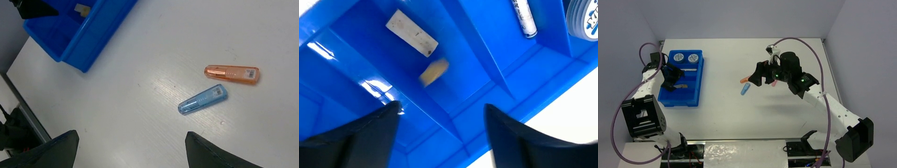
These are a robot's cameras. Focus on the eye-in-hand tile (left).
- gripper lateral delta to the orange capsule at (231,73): Right: 15.8 cm
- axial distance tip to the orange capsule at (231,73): 18.2 cm
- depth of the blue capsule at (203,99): 34.9 cm
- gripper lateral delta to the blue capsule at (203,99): Right: 11.5 cm
